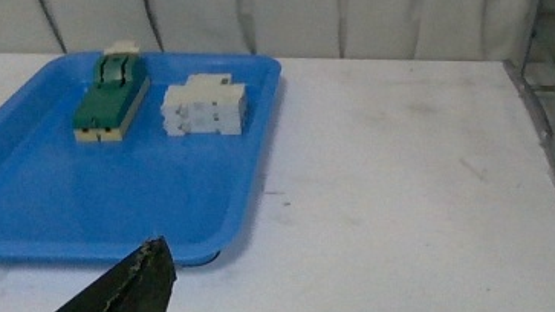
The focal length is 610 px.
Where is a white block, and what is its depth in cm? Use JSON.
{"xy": [208, 109], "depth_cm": 59.0}
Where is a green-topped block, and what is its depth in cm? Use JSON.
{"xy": [110, 103], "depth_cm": 60.3}
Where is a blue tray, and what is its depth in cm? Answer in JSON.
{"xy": [49, 187], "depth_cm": 54.1}
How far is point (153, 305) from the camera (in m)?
0.093
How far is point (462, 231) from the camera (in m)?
0.500
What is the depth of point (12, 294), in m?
0.442
